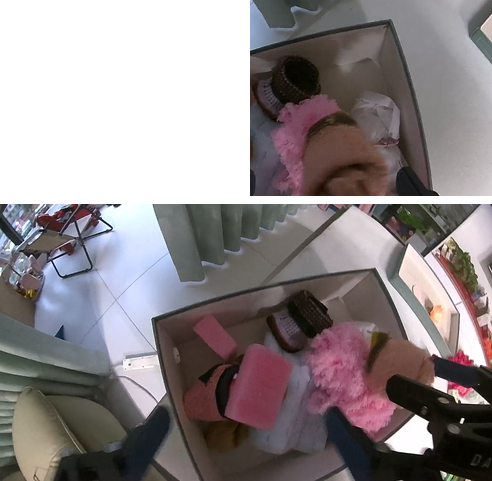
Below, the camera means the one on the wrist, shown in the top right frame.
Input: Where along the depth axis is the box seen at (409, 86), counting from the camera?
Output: roughly 18 centimetres
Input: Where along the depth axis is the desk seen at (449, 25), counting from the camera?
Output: roughly 30 centimetres
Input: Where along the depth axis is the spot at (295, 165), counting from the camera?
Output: roughly 15 centimetres
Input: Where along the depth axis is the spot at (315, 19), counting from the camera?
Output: roughly 29 centimetres
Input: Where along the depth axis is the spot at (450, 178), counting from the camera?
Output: roughly 25 centimetres
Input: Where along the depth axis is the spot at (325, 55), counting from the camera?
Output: roughly 22 centimetres
